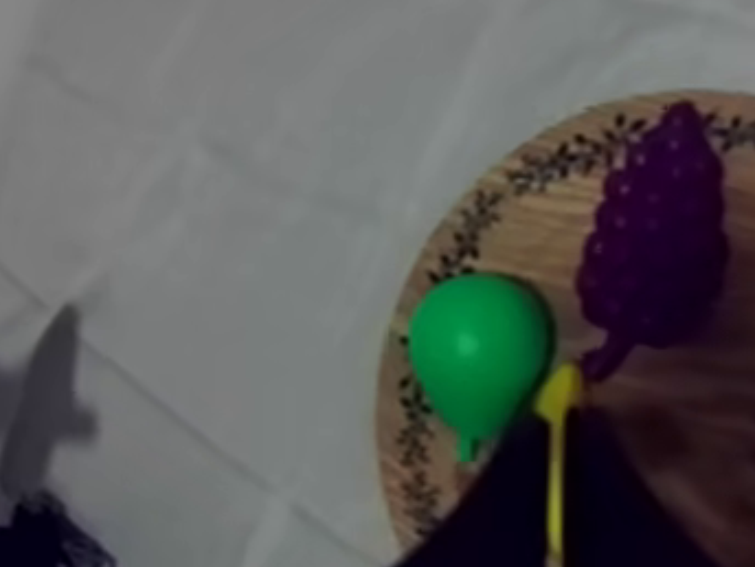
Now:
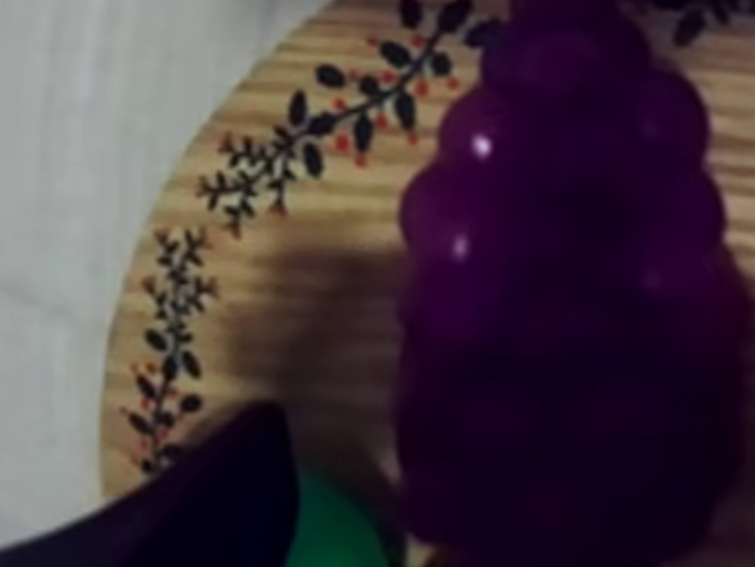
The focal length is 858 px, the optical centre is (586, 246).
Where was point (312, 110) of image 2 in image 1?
[569, 151]
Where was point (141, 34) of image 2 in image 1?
[489, 104]
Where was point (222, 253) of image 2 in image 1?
[509, 203]
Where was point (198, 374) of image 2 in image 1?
[476, 257]
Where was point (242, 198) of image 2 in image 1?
[526, 181]
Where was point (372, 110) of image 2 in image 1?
[594, 156]
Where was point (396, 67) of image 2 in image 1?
[609, 140]
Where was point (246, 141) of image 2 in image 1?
[536, 158]
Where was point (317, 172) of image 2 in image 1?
[564, 176]
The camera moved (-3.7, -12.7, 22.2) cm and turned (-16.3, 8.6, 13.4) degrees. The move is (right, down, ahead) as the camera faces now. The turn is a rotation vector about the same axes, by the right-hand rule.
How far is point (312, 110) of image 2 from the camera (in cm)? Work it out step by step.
Match in image 1: (569, 151)
Lens distortion: too large to triangulate
Estimated depth ≈ 17.7 cm
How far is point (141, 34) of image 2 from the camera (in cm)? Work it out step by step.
Match in image 1: (489, 104)
Lens distortion: too large to triangulate
Estimated depth ≈ 19.1 cm
